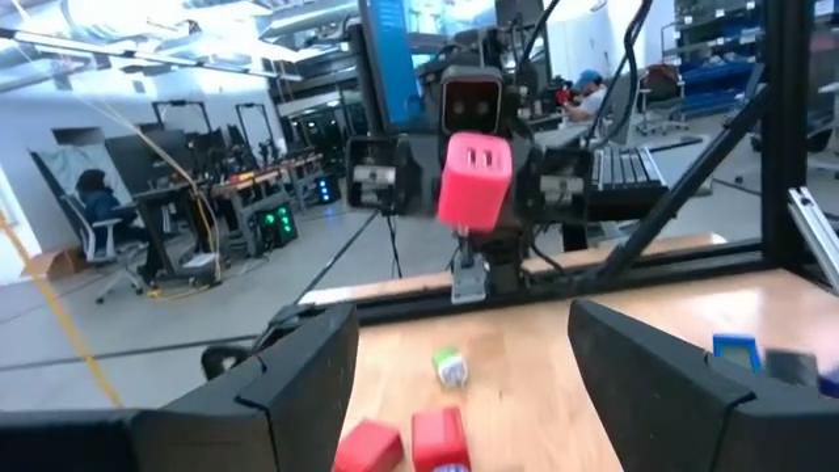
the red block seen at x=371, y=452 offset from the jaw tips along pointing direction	0.172 meters
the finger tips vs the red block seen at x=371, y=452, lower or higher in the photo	Higher
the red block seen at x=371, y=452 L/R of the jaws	Left
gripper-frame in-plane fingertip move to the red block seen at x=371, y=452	0.053 meters to the left and 0.229 meters down
